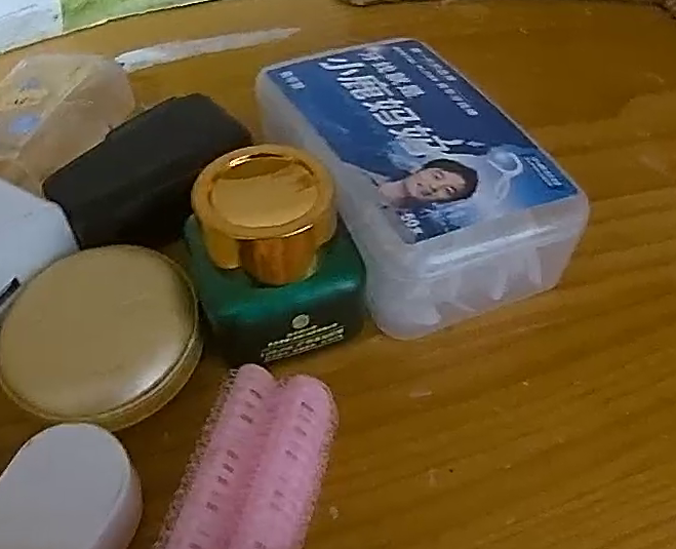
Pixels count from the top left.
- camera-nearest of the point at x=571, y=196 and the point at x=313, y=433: point at x=313, y=433
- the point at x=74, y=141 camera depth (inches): 7
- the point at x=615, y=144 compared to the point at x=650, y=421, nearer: point at x=650, y=421
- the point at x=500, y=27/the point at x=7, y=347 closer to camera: point at x=7, y=347
